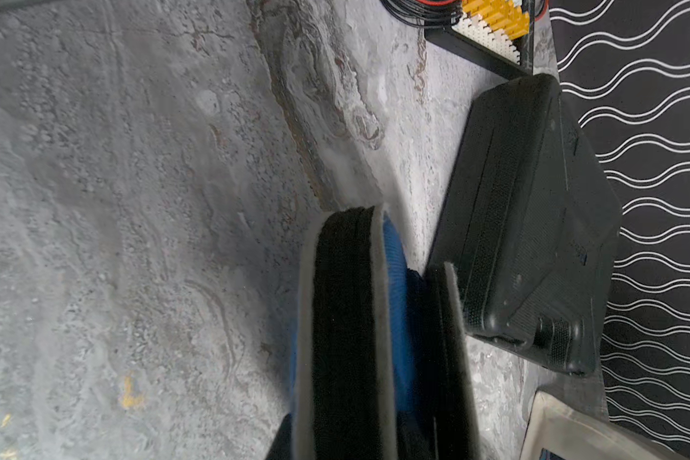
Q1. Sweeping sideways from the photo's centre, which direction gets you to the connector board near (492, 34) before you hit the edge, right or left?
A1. Right.

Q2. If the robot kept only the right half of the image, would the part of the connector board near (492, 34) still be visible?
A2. Yes.

